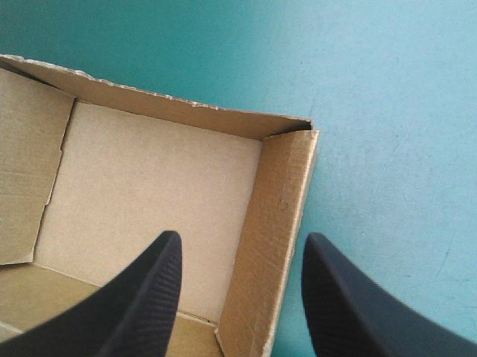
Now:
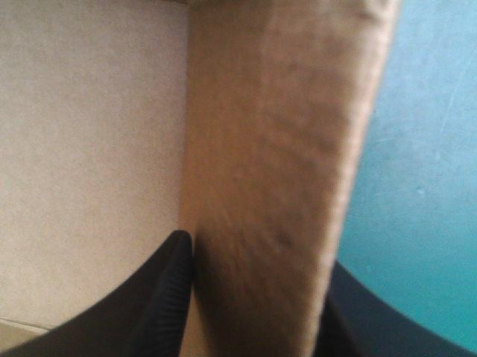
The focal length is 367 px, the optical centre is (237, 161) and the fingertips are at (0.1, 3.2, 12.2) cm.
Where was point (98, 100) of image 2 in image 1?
[215, 176]
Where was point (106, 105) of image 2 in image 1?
[218, 179]
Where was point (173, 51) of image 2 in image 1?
[252, 158]
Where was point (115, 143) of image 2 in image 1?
[218, 197]
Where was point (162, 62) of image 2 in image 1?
[247, 162]
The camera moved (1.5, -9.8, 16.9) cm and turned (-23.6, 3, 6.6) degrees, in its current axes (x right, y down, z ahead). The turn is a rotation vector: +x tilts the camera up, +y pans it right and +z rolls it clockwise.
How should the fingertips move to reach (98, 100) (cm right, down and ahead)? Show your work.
Same point in image 1: (215, 176)
Lens distortion: small
Corrected for the turn = (215, 176) rotated by (23.6, -3, -6.6) degrees = (186, 22)
Disparity in x = 186 − 98 = 88 px
Pixels from centre = 186 − 237 = -51 px
Depth = (focal length × move right − pixels from centre × move ahead) ÷ disparity = (367 × 1.5 − (-51) × 16.9) ÷ 88 = (550.5 − (-861.9)) ÷ 88 = 1412.4 ÷ 88 = 16.1 cm
Right of the camera = (x − centre x) × depth ÷ focal length = (98 − 237) × 16.1 ÷ 367 = -6.1 cm
Down from the camera = (y − centre y) × depth ÷ focal length = (100 − 161) × 16.1 ÷ 367 = -2.7 cm
From the fingertips = (right, down, depth) − fingertips = (-6.1, -2.7, 16.1) − (0.1, 3.2, 12.2) = (-6.2, -5.9, 3.9) cm
Between the fingers? no
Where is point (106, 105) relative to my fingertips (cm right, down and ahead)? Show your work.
Same point in image 1: (218, 179)
Lens distortion: small
Corrected for the turn = (218, 179) rotated by (23.6, -3, -6.6) degrees = (190, 25)
Disparity in x = 190 − 106 = 84 px
Pixels from centre = 190 − 237 = -47 px
Depth = (focal length × move right − pixels from centre × move ahead) ÷ disparity = (367 × 1.5 − (-47) × 16.9) ÷ 84 = (550.5 − (-794.3)) ÷ 84 = 1344.8 ÷ 84 = 16.0 cm
Right of the camera = (x − centre x) × depth ÷ focal length = (106 − 237) × 16.0 ÷ 367 = -5.7 cm
Down from the camera = (y − centre y) × depth ÷ focal length = (105 − 161) × 16.0 ÷ 367 = -2.4 cm
From the fingertips = (right, down, depth) − fingertips = (-5.7, -2.4, 16.0) − (0.1, 3.2, 12.2) = (-5.8, -5.6, 3.8) cm
Between the fingers? no
